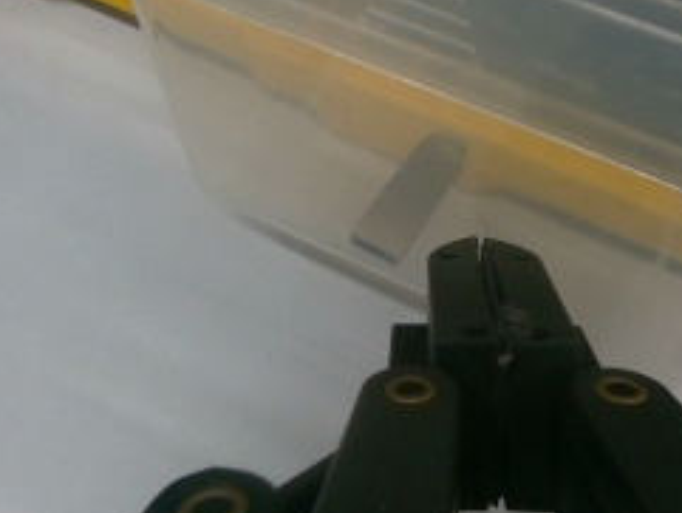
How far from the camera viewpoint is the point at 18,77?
0.664 ft

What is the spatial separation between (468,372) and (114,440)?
0.309ft

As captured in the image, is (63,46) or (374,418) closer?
(374,418)

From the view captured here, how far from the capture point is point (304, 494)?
6.6 centimetres

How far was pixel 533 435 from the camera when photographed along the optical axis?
7.7 cm

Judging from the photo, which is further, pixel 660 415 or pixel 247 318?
pixel 247 318

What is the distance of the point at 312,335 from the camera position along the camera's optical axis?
15.4 cm

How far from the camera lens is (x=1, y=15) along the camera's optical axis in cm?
21.8

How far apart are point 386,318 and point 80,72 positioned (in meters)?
0.13

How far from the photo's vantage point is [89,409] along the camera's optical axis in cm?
14.5

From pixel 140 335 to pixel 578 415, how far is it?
0.377 feet

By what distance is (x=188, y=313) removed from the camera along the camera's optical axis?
15.8 centimetres

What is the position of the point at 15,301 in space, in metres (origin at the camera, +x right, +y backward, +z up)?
(-0.079, -0.160, -0.011)

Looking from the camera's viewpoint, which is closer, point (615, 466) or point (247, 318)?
point (615, 466)

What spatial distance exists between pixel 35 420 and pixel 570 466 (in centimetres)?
11.9

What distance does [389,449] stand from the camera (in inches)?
2.50

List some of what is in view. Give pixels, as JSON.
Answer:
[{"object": "clear drawer", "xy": [556, 103]}]

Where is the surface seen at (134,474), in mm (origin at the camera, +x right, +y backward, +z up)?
(-44, -137, -47)
